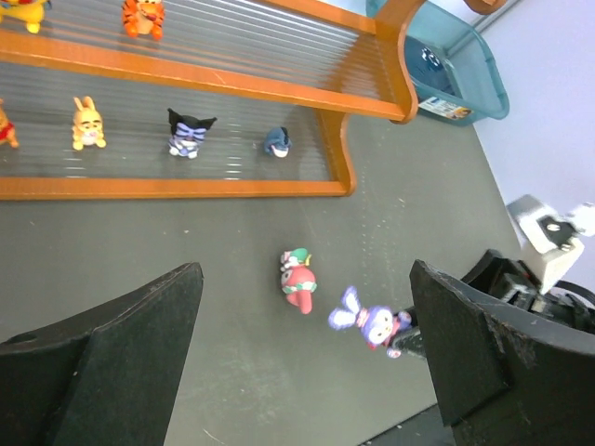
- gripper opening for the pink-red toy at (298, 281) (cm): 4.1
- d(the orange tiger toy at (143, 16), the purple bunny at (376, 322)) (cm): 31.2
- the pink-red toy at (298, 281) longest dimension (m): 0.076
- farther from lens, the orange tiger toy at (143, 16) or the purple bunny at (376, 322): purple bunny
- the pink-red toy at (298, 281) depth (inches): 16.6
